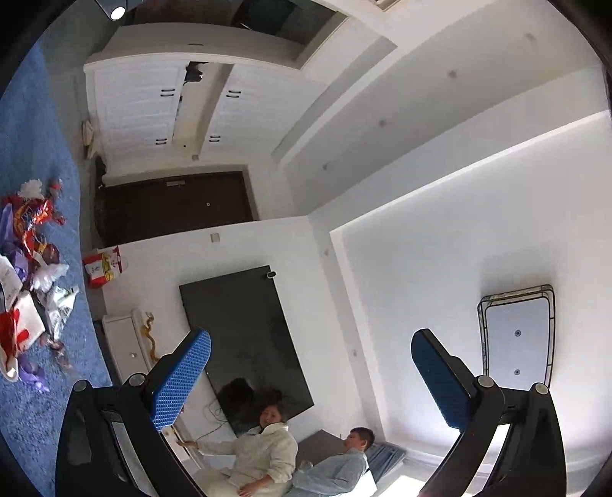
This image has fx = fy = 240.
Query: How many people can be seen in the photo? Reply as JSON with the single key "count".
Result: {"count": 2}
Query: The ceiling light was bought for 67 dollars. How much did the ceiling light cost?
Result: The ceiling light cost 67 dollars.
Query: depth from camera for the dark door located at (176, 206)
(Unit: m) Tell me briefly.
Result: Roughly 2.07 m from the viewpoint.
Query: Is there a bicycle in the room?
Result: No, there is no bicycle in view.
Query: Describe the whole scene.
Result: The photo shows a room with white walls, turned on its side, with a dark door, white cabinets and a large dark screen on the wall. Colourful wrappers and bags are piled on a blue surface, and people are sitting near the screen. Two black gripper fingers with blue pads reach into view from the bottom.
